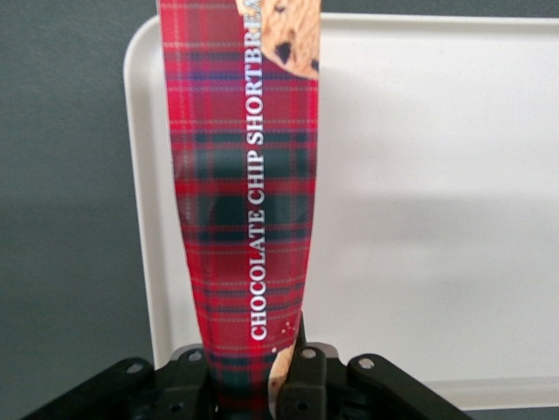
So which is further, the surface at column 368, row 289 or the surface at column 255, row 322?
The surface at column 368, row 289.
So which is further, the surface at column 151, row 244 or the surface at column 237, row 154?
The surface at column 151, row 244.
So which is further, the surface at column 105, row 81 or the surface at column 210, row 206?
The surface at column 105, row 81.
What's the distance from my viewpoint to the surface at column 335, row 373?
Around 11.2 cm.
